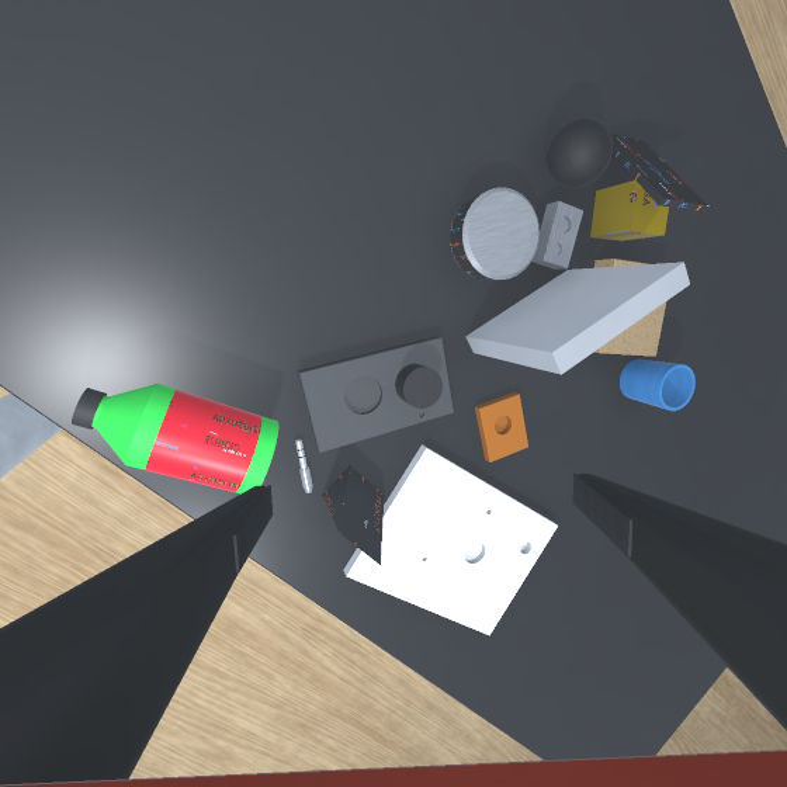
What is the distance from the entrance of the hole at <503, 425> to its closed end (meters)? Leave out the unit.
0.009
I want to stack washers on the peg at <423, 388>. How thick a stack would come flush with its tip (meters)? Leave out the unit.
0.024
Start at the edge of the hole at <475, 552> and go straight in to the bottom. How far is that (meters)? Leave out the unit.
0.008
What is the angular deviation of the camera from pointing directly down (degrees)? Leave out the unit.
23
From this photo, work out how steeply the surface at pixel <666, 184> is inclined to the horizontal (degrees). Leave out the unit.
48
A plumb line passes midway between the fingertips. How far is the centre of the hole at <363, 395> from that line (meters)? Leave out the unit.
0.072
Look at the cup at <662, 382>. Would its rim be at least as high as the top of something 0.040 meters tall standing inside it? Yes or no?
Yes.
